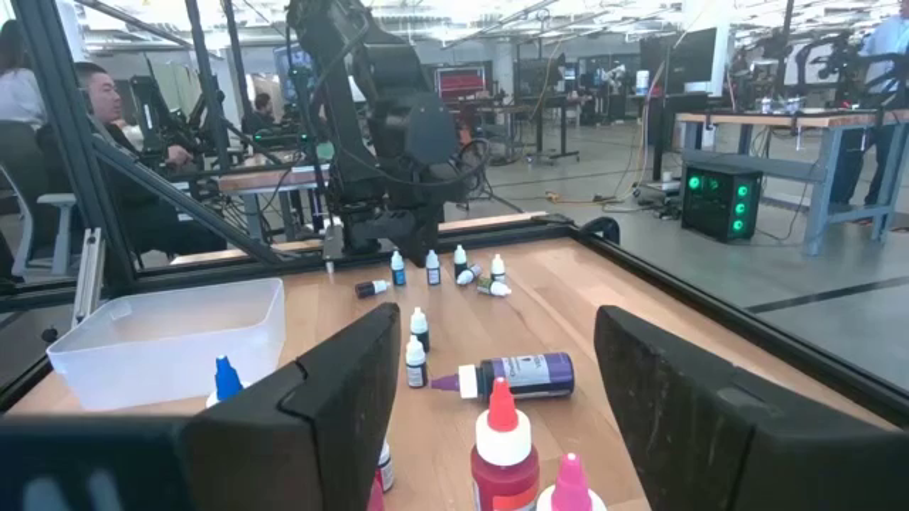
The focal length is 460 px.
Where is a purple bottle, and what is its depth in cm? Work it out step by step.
Pixel: (537, 375)
Edges: (432, 386), (572, 373)
Size in the image = sqrt((572 - 432)^2 + (386 - 373)^2) = 141 px
Actual size: about 11.8 cm
Depth = focal length * actual size / size in the image = 460 * 11.8 / 141 = 38.5 cm
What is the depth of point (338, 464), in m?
0.072
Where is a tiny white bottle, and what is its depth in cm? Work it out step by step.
Pixel: (415, 359)
Edges: (413, 335), (417, 386)
Size in the image = sqrt((417 - 413)^2 + (386 - 335)^2) = 51 px
Actual size: about 4.6 cm
Depth = focal length * actual size / size in the image = 460 * 4.6 / 51 = 41.5 cm
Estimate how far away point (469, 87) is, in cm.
468.2
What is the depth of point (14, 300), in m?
0.654
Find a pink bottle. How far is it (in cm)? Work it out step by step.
Pixel: (503, 454)
Edges: (476, 444), (531, 444)
Size in the image = 531 - 476 = 55 px
Actual size: about 2.7 cm
Depth = focal length * actual size / size in the image = 460 * 2.7 / 55 = 22.6 cm
